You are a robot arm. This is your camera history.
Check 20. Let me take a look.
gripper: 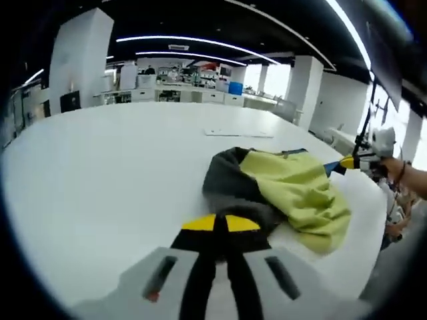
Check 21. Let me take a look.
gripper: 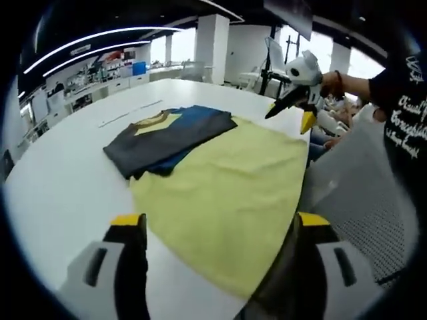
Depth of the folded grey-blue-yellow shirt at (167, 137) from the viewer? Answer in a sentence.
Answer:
The depth is 11.8 in.
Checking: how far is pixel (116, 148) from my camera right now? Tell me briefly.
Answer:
Estimated at 10.2 in.
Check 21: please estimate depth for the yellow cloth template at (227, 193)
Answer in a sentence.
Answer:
I'd estimate 7.9 in.
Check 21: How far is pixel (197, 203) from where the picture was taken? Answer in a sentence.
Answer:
It's about 7.3 in away.
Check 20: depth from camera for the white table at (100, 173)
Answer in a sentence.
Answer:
The camera is 8.3 in from the white table at (100, 173).
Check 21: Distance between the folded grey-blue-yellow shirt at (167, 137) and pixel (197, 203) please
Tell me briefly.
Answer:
About 7.0 in apart.
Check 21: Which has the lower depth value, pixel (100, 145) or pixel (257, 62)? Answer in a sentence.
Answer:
I'd say pixel (100, 145).
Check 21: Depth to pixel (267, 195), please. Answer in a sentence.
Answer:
It's 7.9 in away.
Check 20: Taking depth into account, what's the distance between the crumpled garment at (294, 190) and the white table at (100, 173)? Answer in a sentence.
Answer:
I'd say 14.3 in.
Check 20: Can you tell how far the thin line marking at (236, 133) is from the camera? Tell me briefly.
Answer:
Close to 20.3 in.
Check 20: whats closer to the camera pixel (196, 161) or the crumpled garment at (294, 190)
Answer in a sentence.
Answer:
It looks like the crumpled garment at (294, 190) is nearer.
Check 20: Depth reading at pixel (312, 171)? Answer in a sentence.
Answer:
Pixel (312, 171) sits about 9.3 in away.
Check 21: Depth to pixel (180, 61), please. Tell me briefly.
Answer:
167.2 in, roughly.
